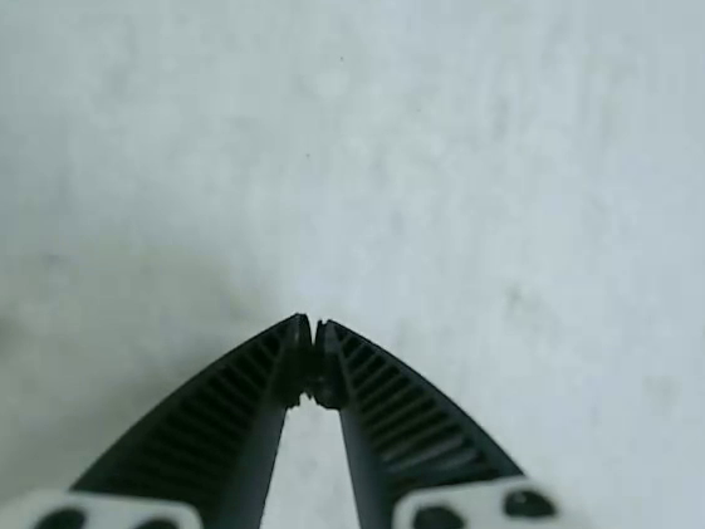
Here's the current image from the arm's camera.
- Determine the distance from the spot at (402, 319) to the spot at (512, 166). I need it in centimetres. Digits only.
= 6.0
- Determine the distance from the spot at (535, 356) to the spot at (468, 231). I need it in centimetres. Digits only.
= 4.5
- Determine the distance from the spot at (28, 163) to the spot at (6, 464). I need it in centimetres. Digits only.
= 6.6
